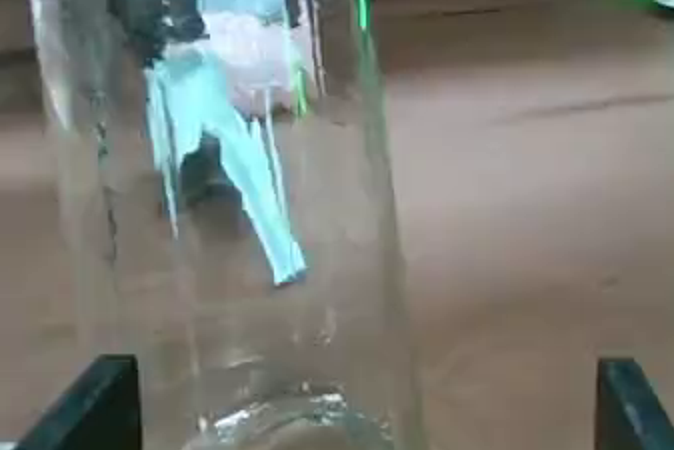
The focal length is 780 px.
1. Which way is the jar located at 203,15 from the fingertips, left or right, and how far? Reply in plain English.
Centering the tool tip on the jar located at 203,15 calls for a sideways translation of 1.3 inches to the left.
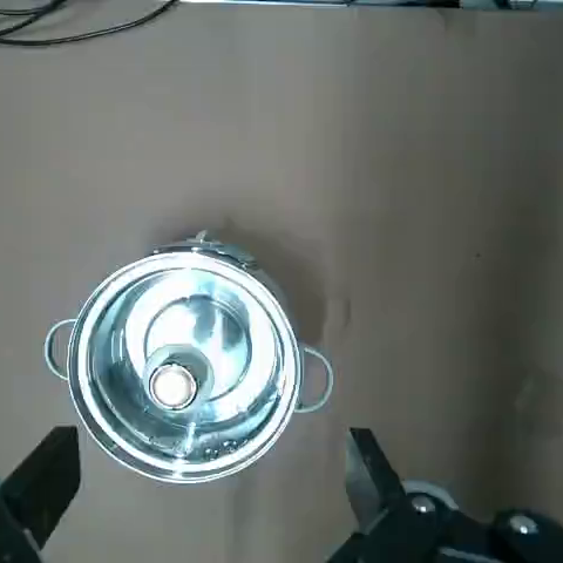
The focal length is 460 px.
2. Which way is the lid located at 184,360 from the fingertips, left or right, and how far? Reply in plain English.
Centering the tool tip on the lid located at 184,360 calls for a sideways translation of 1.9 inches to the left.
